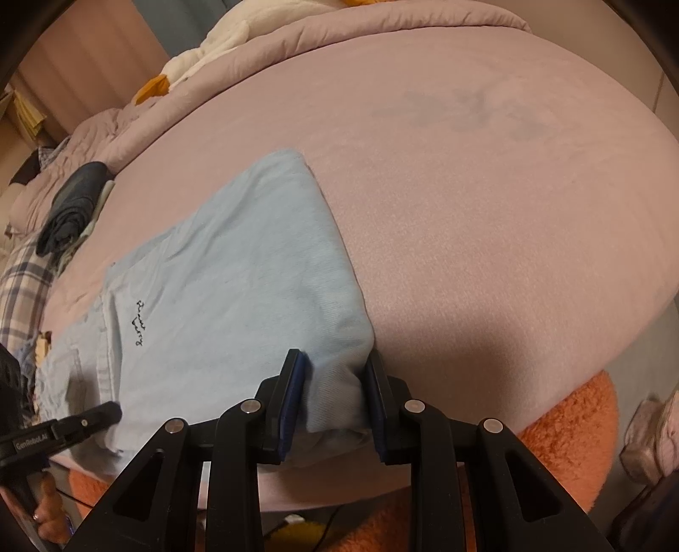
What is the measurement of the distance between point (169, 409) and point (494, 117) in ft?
1.185

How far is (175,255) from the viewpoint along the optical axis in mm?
191

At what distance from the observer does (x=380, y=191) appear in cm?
16.0

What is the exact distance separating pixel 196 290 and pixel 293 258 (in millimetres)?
81

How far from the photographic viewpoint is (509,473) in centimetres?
4.7

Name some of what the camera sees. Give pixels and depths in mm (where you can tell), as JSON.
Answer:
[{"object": "bed", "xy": [488, 191], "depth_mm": 140}, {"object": "pants", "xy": [238, 272], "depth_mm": 165}, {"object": "plaid cloth", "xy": [21, 285]}, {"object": "orange fuzzy rug", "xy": [565, 429]}]

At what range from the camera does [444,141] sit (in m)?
0.169

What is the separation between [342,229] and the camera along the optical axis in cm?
15.4

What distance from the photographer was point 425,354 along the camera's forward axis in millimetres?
115

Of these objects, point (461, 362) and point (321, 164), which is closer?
point (461, 362)

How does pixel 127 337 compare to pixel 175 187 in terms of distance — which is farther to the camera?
pixel 175 187

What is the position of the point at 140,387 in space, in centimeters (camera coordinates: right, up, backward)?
(-16.4, -7.6, -16.3)

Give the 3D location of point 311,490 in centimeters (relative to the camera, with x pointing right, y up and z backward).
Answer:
(-1.3, -10.0, -10.7)

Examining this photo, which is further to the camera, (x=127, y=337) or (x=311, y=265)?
(x=127, y=337)

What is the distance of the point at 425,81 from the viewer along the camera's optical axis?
8.70 inches

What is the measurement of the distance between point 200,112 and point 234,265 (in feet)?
1.571

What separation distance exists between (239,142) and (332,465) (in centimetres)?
32.6

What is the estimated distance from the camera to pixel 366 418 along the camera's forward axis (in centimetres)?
10.3
